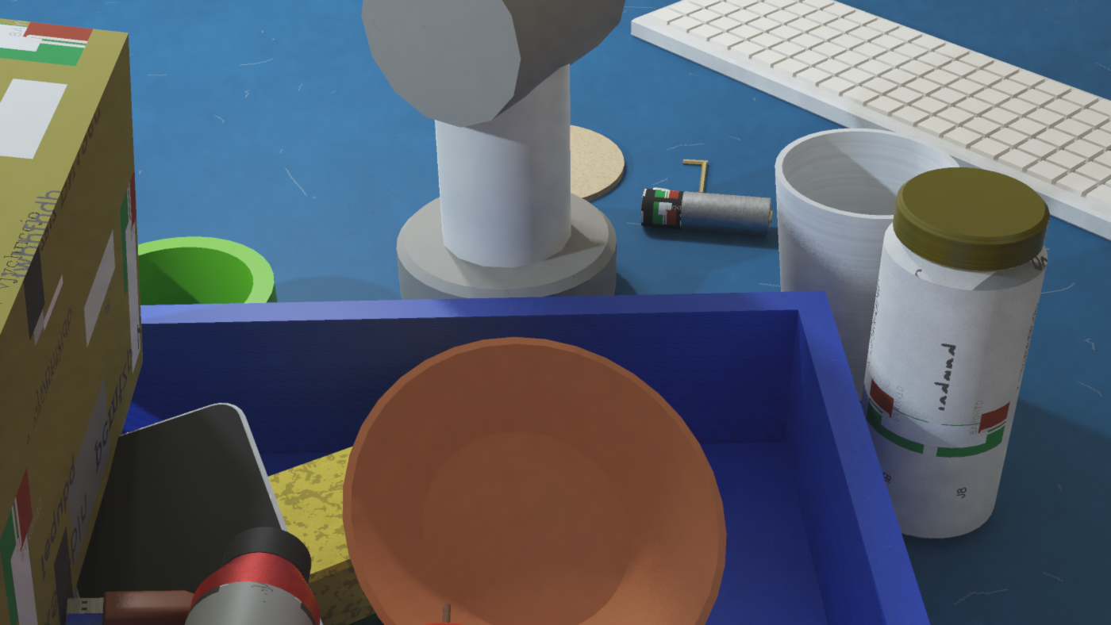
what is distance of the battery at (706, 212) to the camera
0.783 metres
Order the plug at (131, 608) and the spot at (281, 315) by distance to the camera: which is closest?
the plug at (131, 608)
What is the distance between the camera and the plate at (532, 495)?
0.533 metres
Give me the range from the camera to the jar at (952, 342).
0.531 metres
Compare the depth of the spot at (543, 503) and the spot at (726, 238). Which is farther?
the spot at (726, 238)
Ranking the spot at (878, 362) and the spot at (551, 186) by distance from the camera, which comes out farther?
the spot at (551, 186)
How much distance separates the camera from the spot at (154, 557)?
0.515 metres
